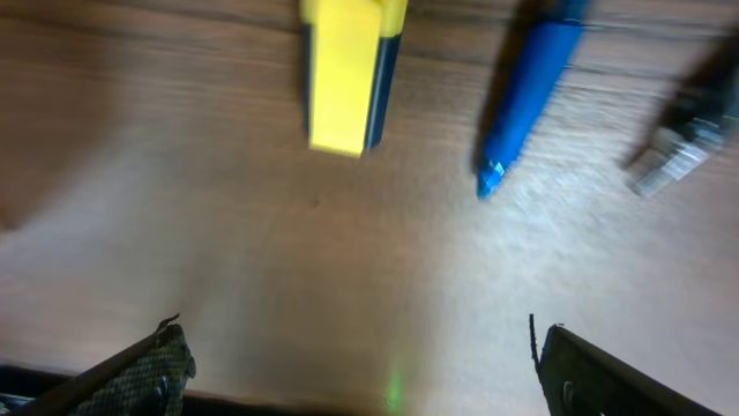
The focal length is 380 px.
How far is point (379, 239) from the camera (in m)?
0.160
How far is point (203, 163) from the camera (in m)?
0.144
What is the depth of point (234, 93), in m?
0.121
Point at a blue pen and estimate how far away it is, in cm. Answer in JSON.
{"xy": [558, 32], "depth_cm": 8.9}
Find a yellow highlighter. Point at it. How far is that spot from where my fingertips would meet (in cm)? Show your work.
Where the fingertips would meet: at (365, 345), depth ~ 9.5 cm
Yellow highlighter: at (352, 27), depth ~ 8.7 cm
Ahead = object depth - fingertip depth = 8.7 - 9.5 = -0.8 cm
Right of the fingertips ~ -0.3 cm
Down from the fingertips ~ -7.7 cm
Distance = sqrt(ahead**2 + right**2 + down**2) = sqrt((-0.8)**2 + (-0.3)**2 + (-7.7)**2) = 7.7 cm
